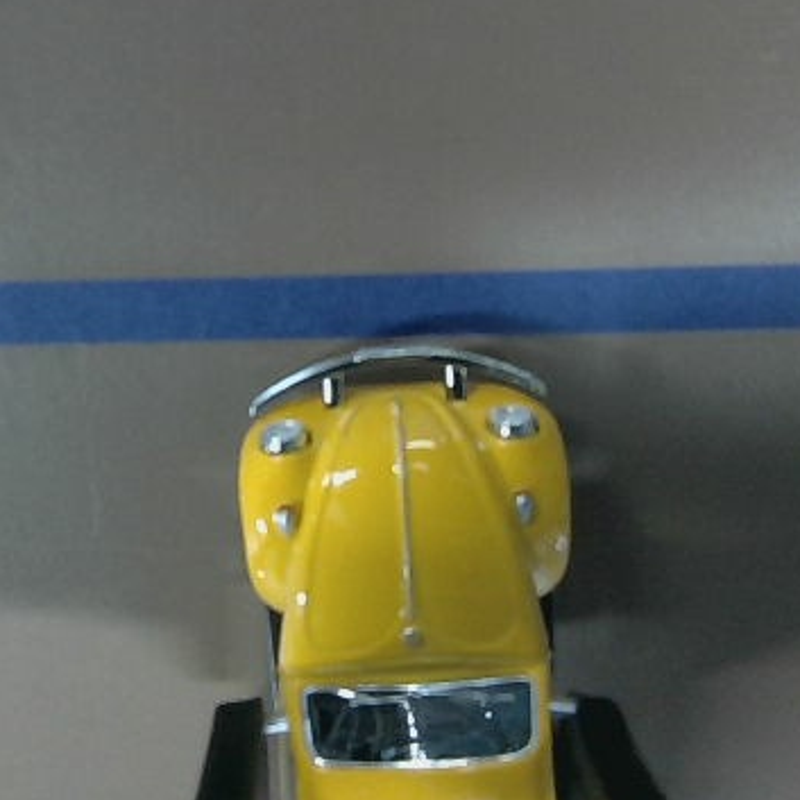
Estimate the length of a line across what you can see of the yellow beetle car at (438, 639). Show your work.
Real span ≈ 3.5 cm
Endpoints: (277, 639), (547, 639)
Span in pixels = 547 - 277 = 270 px
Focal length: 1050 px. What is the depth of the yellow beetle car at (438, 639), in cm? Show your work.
Distance from the camera = focal length × real span / span in pixels = 1050 × 3.5 / 270 = 13.6 cm
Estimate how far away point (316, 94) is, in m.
0.158
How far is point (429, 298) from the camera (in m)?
0.165
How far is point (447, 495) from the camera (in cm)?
14.0
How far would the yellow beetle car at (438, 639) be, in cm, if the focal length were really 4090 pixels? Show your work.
Distance from the camera = focal length × real span / span in pixels = 4090 × 3.5 / 270 = 53.0 cm
